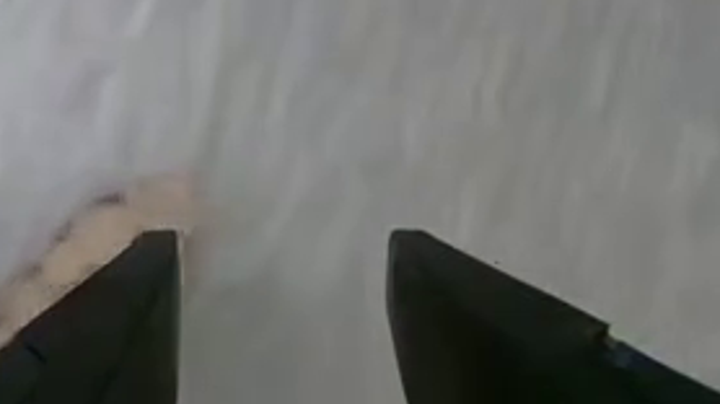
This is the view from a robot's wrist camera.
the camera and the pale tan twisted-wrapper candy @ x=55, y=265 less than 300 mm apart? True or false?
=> true
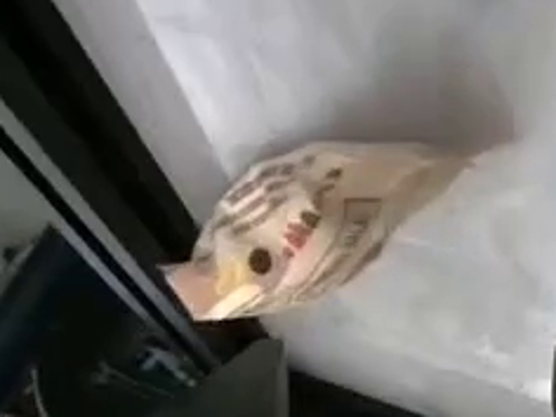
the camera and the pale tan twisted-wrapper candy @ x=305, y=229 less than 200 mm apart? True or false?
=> true
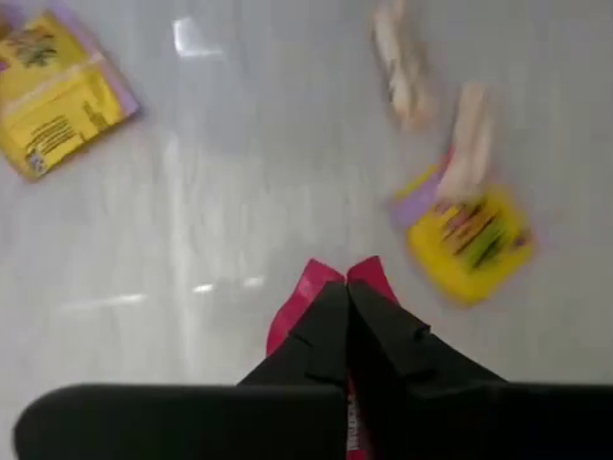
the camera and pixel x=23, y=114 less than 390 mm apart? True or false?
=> true
